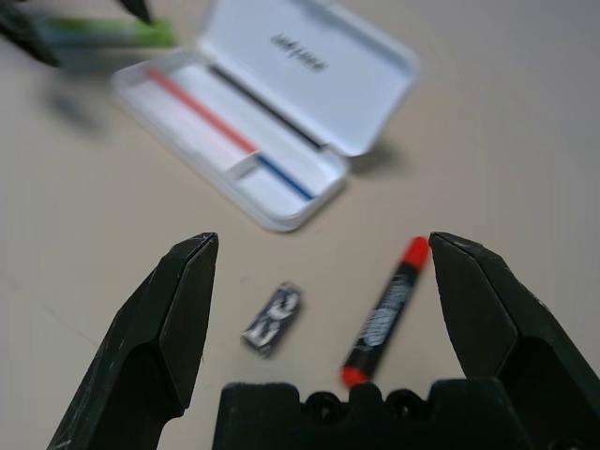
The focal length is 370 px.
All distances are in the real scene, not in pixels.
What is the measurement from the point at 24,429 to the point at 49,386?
0.019 metres

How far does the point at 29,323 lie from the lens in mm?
193

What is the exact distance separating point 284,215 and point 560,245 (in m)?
0.241

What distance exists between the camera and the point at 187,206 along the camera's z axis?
0.255m

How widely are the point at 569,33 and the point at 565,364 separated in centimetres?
78.4

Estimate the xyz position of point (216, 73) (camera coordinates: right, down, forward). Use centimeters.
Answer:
(-7.2, -13.8, 33.5)

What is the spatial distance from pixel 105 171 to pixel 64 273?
7.9 centimetres

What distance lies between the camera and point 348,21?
0.267 m

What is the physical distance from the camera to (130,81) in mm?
312

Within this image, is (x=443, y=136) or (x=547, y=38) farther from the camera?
(x=547, y=38)

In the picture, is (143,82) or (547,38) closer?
(143,82)

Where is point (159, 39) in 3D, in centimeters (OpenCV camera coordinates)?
(-12.9, -17.8, 35.2)

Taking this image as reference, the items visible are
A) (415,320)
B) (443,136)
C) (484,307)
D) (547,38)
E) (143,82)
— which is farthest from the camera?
(547,38)

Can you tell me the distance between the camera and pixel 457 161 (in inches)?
13.79

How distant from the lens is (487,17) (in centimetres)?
59.0

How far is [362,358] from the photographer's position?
211 mm

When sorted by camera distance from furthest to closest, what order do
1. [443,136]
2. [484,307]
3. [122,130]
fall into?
[443,136], [122,130], [484,307]

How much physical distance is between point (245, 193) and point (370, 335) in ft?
0.414

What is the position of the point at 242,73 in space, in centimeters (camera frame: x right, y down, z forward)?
(-4.5, -13.1, 31.9)

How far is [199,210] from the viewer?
255 mm

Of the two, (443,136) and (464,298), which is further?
(443,136)

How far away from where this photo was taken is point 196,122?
0.966ft

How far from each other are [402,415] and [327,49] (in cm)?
27.6
